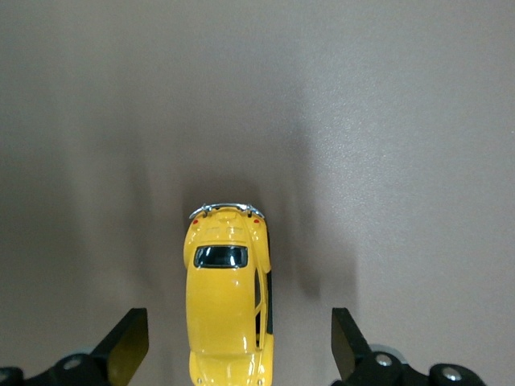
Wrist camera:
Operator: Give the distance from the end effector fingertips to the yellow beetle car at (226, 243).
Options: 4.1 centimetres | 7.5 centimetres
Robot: 4.1 centimetres
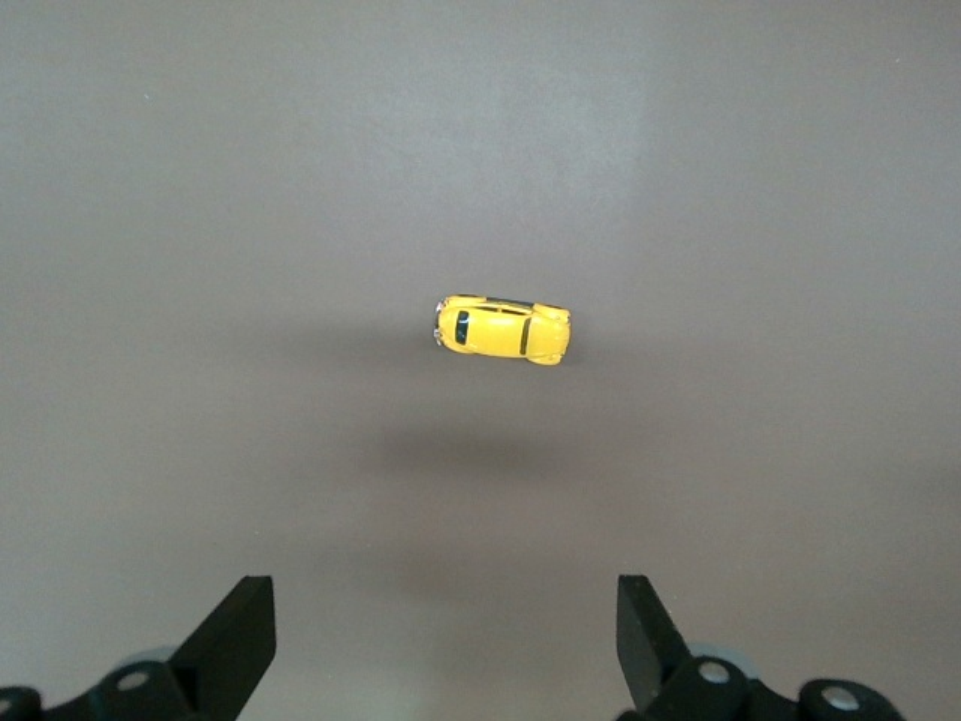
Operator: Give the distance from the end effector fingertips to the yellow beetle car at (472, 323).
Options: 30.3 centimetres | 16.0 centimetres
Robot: 30.3 centimetres
